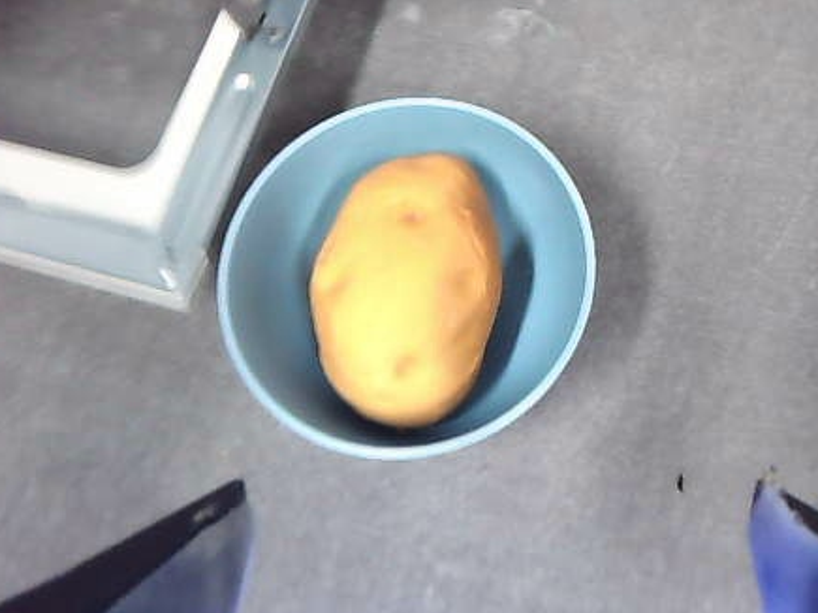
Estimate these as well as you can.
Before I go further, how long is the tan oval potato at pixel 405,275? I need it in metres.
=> 0.090
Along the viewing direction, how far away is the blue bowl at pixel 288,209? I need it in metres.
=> 0.296
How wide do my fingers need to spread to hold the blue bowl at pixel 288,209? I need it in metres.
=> 0.120
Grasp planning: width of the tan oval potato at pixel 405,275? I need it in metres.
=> 0.062
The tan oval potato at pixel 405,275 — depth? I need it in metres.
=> 0.266
